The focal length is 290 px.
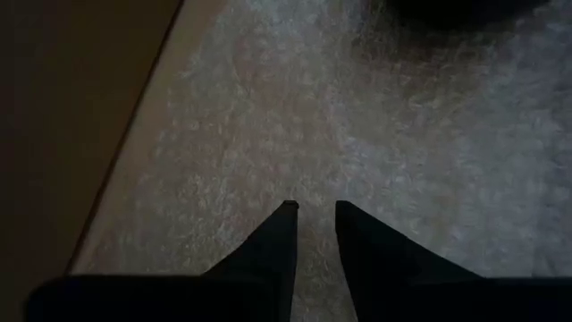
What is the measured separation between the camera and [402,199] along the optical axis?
111 millimetres

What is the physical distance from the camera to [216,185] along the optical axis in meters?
0.13

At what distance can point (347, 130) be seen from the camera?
0.13m

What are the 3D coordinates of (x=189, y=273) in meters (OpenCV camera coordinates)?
(-0.041, 0.045, 0.120)

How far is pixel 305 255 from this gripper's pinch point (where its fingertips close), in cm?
1.6

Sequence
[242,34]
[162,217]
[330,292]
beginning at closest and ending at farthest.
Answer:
1. [330,292]
2. [162,217]
3. [242,34]

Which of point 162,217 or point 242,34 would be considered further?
point 242,34

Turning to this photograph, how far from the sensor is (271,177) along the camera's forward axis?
0.13 metres

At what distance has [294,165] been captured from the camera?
0.13 m

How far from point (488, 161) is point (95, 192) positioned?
176 millimetres

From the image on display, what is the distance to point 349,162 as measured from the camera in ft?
0.40

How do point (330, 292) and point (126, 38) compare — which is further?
point (126, 38)

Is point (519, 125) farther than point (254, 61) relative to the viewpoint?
No

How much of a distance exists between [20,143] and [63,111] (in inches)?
0.83

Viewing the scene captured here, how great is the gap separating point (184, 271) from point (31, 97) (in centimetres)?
9.4

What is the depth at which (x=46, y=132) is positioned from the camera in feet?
0.40

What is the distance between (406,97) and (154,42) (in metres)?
0.14

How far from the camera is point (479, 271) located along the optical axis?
97 millimetres

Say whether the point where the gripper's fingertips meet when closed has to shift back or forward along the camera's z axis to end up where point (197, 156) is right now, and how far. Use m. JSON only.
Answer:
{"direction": "forward", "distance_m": 0.029}

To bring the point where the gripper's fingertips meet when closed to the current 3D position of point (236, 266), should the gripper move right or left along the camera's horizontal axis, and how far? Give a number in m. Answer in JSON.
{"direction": "left", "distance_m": 0.021}

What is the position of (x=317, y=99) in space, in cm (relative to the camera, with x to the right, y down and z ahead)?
(1.4, -3.0, 13.5)

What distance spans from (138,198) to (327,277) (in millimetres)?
96

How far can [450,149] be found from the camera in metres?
0.11

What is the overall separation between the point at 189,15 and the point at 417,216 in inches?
6.70

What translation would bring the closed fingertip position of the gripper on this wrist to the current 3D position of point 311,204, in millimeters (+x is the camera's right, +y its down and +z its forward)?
(-1, -3, 8)

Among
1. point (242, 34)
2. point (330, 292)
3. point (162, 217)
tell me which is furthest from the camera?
point (242, 34)

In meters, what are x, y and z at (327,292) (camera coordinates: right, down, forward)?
(0.014, 0.046, 0.104)
